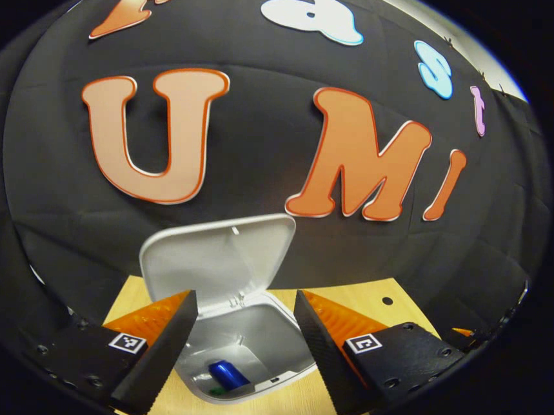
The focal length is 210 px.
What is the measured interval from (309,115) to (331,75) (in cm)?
11.7

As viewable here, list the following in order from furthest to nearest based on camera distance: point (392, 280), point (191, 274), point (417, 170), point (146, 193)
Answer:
point (392, 280)
point (417, 170)
point (146, 193)
point (191, 274)

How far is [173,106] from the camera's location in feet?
0.945

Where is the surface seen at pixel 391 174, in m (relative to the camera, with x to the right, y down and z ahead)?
(0.299, -0.092, 0.468)

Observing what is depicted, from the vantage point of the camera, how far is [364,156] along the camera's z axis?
42.0cm

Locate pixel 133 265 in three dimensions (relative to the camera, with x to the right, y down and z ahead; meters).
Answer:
(-0.458, 0.219, 0.526)

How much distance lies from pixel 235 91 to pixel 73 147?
39.2cm

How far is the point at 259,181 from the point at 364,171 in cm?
24.3

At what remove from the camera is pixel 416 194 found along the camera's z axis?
0.540 m

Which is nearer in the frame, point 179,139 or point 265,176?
point 179,139

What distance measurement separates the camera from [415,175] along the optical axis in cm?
49.1

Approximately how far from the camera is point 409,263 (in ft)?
2.634

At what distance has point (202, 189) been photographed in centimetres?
39.5

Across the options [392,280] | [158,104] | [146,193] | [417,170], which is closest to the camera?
[158,104]

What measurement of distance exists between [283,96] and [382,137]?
0.818 ft

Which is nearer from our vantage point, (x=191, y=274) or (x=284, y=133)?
(x=191, y=274)

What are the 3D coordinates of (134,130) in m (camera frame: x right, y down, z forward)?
(-0.270, -0.174, 0.305)

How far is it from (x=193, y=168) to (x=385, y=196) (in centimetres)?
47.4

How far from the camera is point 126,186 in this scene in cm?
36.3

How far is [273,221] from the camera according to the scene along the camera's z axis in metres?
0.251

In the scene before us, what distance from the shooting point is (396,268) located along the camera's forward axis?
2.603 ft

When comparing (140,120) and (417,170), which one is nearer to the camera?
(140,120)

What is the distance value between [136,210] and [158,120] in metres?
0.256
